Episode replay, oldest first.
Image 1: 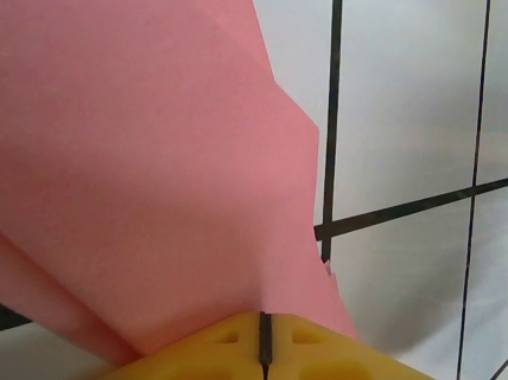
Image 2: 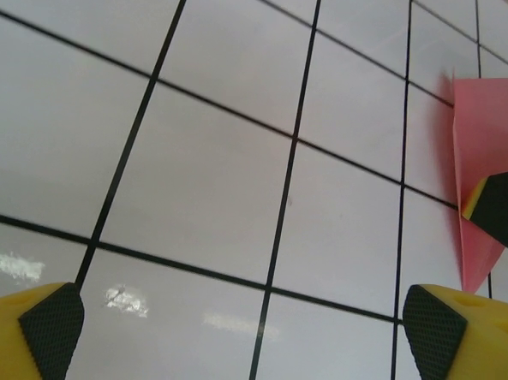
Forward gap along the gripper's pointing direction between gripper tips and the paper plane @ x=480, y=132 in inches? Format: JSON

{"result_in": 8.8}

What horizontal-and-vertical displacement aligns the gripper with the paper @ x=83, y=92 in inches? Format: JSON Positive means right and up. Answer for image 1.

{"right_in": -1.0, "up_in": 2.0}

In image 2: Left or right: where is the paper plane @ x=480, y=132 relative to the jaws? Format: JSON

{"result": "right"}

